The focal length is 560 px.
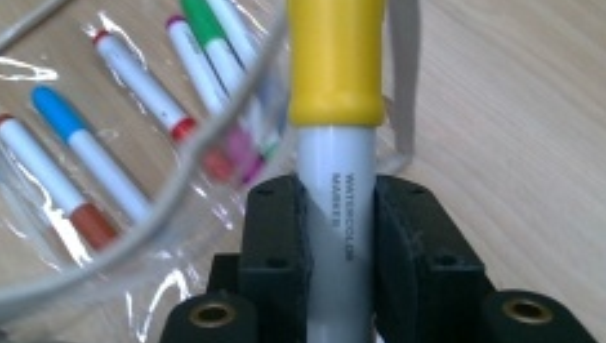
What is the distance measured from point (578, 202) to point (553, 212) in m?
0.016

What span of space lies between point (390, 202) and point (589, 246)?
0.262 metres

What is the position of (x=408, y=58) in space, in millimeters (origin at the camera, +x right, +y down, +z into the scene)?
(43, -46, 231)

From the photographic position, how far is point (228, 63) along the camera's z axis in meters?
0.345

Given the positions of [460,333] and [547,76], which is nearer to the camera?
[460,333]

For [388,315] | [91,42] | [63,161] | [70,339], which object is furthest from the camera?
[91,42]

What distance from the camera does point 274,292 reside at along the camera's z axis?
0.075 meters

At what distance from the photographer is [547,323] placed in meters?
0.068

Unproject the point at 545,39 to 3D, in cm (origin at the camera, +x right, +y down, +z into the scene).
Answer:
(15.1, -8.2, 35.4)

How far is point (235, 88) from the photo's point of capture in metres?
0.333

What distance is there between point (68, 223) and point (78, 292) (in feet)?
0.141

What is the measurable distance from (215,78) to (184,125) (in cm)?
3.4

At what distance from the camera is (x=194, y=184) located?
13.18 inches

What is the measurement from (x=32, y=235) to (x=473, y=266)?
0.318 metres

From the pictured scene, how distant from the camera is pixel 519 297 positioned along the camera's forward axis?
0.241 feet

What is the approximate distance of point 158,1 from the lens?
38.2cm

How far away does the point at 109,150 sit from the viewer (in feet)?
1.140

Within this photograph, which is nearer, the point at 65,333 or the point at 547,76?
the point at 65,333

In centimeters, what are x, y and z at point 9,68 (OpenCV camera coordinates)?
(-19.8, -7.0, 37.2)

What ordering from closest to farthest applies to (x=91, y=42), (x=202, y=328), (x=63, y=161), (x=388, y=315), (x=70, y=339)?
(x=202, y=328)
(x=388, y=315)
(x=70, y=339)
(x=63, y=161)
(x=91, y=42)

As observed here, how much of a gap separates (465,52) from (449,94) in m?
0.031

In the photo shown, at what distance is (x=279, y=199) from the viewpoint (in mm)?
97

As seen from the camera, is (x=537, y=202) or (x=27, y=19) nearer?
(x=537, y=202)
